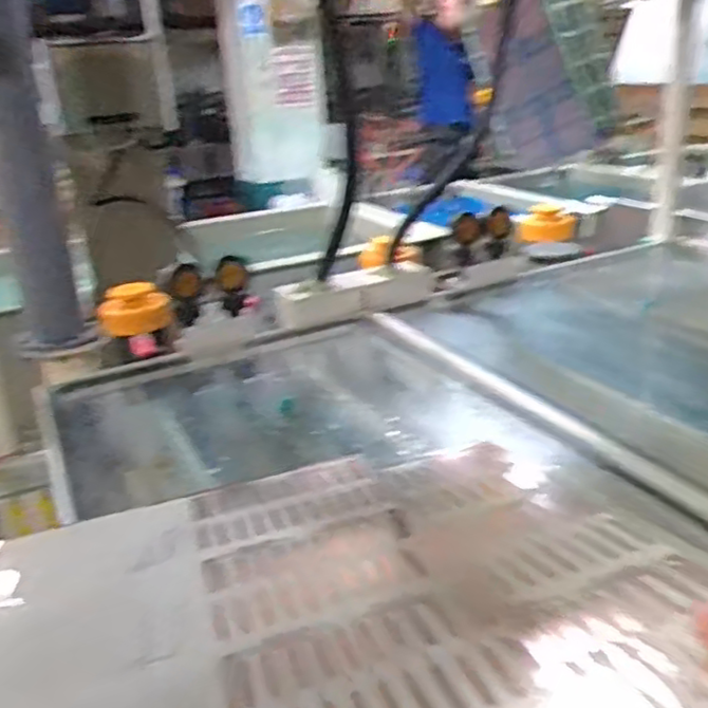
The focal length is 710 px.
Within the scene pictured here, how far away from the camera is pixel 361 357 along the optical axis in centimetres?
143.8

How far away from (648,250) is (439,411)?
1039 mm

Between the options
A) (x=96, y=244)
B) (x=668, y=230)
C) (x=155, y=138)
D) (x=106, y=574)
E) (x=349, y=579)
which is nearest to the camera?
(x=349, y=579)

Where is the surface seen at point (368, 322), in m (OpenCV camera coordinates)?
(0.029, -0.064, 1.454)

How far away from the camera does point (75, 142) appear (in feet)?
6.943

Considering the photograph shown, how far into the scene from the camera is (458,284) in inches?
64.32

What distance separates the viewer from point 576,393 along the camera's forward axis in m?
1.043

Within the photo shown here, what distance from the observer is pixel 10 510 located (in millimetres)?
1116

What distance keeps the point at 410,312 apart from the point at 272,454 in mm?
530

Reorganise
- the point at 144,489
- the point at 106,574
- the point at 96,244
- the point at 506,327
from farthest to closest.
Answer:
1. the point at 96,244
2. the point at 506,327
3. the point at 144,489
4. the point at 106,574

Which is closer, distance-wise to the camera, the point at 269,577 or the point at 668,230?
the point at 269,577

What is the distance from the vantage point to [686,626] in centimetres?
48.5

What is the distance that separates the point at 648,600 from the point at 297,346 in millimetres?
915

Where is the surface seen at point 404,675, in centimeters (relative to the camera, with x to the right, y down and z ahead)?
(3.5, 22.5, 49.8)

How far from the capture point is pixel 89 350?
1286mm

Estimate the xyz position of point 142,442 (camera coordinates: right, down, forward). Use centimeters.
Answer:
(-34.8, 14.5, 117.0)

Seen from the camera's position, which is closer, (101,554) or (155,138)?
(101,554)

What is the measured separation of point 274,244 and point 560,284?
4.896ft

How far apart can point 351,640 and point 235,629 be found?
3.85 inches

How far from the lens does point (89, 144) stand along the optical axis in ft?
7.222

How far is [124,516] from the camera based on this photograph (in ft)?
2.635

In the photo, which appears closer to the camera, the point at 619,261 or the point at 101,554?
the point at 101,554

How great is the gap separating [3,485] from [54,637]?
613 millimetres
